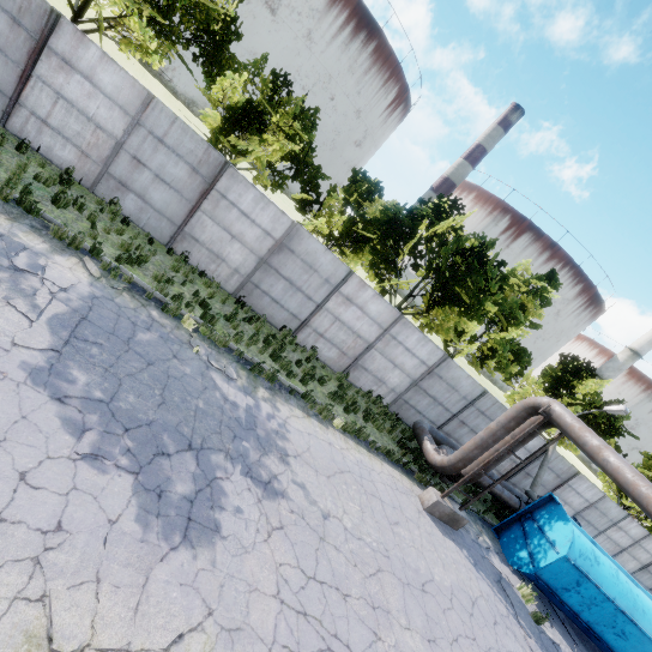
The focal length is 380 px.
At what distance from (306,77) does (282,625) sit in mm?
75858

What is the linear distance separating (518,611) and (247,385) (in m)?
10.9

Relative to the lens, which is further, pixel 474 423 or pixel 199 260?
pixel 474 423

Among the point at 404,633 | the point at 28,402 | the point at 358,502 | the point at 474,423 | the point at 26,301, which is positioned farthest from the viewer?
the point at 474,423

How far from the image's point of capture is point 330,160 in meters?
77.4

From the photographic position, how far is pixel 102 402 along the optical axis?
6.42 meters

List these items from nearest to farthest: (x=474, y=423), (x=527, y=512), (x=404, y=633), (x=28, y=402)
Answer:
1. (x=28, y=402)
2. (x=404, y=633)
3. (x=527, y=512)
4. (x=474, y=423)

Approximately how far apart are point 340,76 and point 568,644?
251 feet

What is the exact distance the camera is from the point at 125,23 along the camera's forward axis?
12.6 metres

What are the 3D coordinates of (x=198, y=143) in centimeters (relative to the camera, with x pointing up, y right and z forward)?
(589, -415, 1229)

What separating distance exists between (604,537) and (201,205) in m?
29.6

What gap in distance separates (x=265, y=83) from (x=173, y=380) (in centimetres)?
1499

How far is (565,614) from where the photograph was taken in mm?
13988

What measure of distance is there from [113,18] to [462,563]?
807 inches

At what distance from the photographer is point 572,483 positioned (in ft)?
71.1

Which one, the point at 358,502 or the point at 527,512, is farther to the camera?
the point at 527,512

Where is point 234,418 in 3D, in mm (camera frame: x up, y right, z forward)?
(-2191, -2166, 8841)

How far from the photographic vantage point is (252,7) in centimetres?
6085

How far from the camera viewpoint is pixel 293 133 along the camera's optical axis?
18460 mm

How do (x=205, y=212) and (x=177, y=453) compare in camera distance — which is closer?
(x=177, y=453)

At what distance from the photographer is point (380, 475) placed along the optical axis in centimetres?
1227

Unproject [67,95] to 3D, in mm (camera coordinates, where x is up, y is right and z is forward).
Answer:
(6928, -7797, 11253)

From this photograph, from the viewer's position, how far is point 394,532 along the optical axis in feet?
33.7
